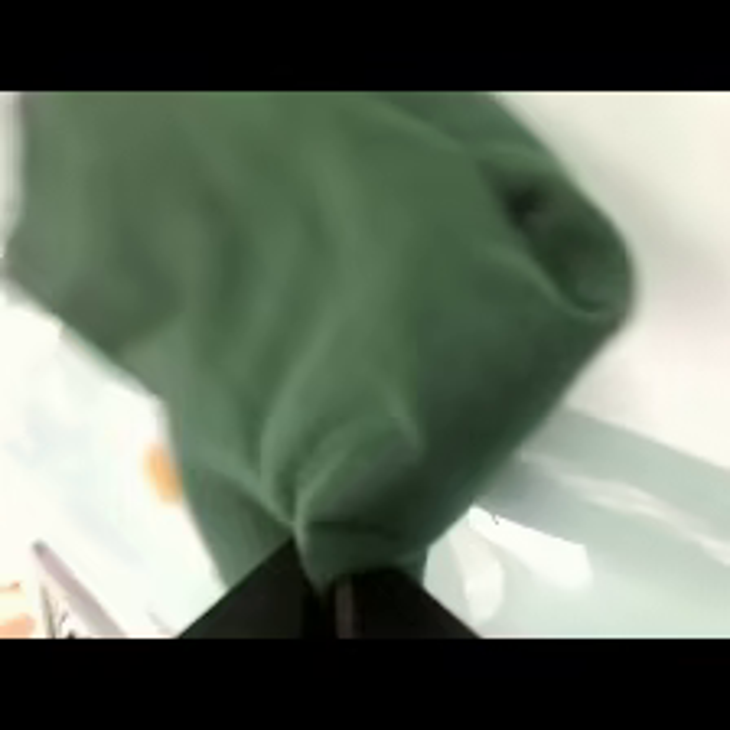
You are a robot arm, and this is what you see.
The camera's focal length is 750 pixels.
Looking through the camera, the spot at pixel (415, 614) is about 5 inches away.
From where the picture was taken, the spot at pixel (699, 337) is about 6 inches away.
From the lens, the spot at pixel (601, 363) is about 7 inches away.
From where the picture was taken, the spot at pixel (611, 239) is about 6 inches away.
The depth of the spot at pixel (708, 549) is 7 inches.
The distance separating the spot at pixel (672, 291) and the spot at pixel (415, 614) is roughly 4 inches.
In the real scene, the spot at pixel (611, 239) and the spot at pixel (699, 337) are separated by 1 inch, point to point.
